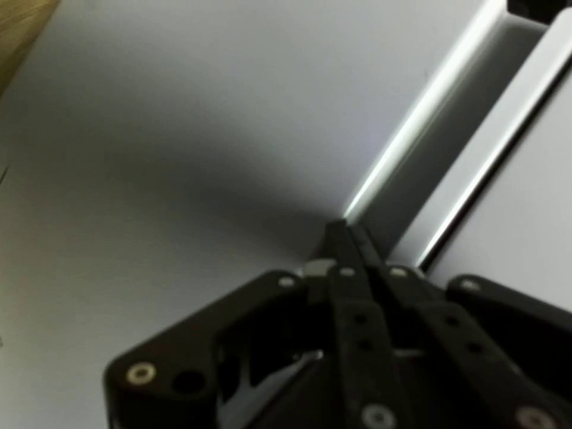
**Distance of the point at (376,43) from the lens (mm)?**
179 millimetres

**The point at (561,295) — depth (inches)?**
6 inches

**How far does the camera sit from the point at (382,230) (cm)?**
18 centimetres

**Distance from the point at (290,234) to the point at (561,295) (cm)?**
10 centimetres

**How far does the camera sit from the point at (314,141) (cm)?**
18 centimetres

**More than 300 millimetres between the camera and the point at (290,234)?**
No

